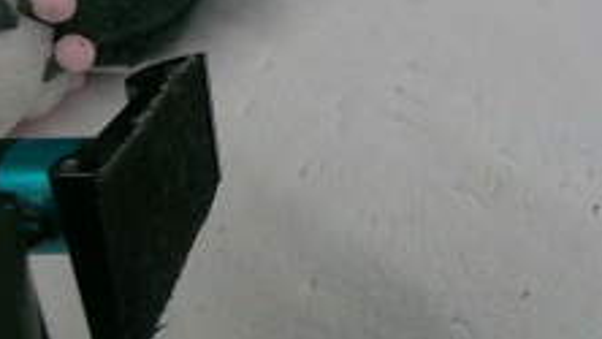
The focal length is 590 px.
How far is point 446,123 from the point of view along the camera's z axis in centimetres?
17.9

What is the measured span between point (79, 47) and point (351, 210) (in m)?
0.084

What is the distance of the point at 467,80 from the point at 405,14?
35 mm

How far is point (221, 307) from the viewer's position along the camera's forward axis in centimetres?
15.2

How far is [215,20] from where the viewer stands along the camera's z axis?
0.203m

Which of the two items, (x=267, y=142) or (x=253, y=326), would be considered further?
(x=267, y=142)

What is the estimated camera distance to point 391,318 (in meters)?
0.149

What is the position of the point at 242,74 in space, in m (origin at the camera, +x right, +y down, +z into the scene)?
(-0.018, -0.031, 0.190)

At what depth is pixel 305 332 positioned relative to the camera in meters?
0.148

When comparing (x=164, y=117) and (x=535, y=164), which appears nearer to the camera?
(x=164, y=117)

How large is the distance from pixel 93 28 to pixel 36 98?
0.079 ft

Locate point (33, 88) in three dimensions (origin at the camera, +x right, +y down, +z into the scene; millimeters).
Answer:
(-67, -21, 158)

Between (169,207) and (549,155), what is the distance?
4.92 inches

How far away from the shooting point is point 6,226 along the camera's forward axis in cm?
7.2

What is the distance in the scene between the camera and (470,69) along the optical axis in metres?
0.191

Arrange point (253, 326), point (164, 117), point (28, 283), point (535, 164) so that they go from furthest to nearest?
point (535, 164) → point (253, 326) → point (164, 117) → point (28, 283)

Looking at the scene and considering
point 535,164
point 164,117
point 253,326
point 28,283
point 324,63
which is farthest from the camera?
point 324,63

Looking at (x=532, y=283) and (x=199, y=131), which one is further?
(x=532, y=283)

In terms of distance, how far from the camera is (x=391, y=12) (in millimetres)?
205

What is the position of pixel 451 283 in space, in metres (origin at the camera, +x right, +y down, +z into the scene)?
(0.040, 0.030, 0.154)

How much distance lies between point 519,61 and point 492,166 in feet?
0.150

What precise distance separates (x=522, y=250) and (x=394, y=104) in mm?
59

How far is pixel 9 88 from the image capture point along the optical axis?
0.497 ft
